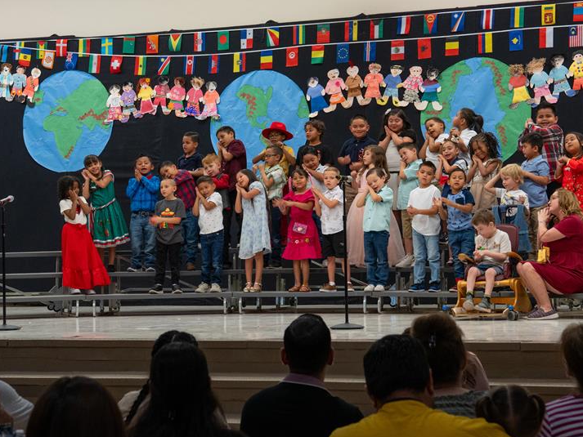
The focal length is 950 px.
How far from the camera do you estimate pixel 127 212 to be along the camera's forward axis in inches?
458

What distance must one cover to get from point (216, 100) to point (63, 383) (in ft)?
30.0

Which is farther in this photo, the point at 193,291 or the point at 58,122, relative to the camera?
the point at 58,122

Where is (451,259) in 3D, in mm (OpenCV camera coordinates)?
(1425, 363, 8435)

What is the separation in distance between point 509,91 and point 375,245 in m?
2.51

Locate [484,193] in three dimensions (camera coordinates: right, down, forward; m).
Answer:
(1.71, -0.22, 8.37)

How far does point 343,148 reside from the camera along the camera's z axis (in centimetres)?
961

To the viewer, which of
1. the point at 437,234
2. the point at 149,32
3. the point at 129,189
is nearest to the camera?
the point at 437,234

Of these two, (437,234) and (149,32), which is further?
(149,32)

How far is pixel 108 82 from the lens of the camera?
11.7 m

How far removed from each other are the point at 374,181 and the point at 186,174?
2.12 m

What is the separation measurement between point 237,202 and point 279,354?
3128mm

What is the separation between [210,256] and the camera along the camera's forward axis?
922 cm

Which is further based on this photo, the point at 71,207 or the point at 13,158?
the point at 13,158

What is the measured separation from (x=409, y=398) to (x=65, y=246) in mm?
7214

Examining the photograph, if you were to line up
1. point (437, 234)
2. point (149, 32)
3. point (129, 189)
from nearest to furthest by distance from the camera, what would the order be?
point (437, 234), point (129, 189), point (149, 32)

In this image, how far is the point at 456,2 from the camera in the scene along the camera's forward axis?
10371mm

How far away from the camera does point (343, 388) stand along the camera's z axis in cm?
573

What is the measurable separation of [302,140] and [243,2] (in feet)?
6.21

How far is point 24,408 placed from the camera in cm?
380

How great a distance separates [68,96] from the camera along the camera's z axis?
467 inches

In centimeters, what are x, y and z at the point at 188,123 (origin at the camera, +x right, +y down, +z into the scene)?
(-122, -113, 1132)

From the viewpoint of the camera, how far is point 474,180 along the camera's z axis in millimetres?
8505
